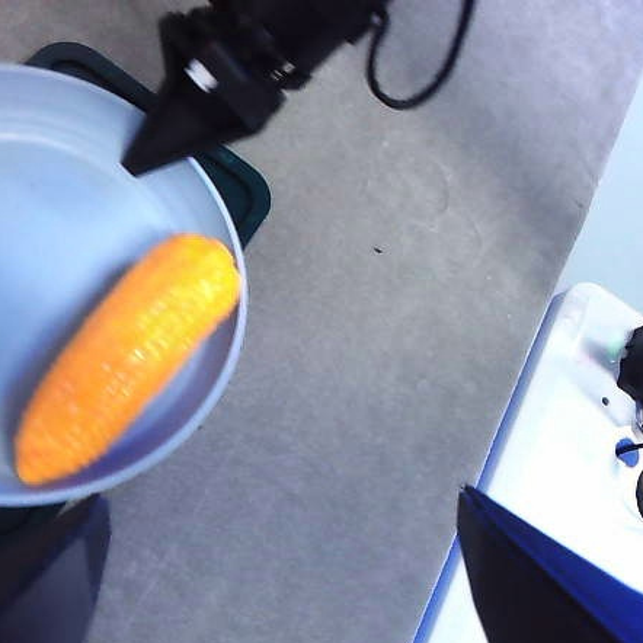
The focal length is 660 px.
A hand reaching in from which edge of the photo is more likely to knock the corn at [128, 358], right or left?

Left.

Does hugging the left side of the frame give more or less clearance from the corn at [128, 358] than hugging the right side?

Less.

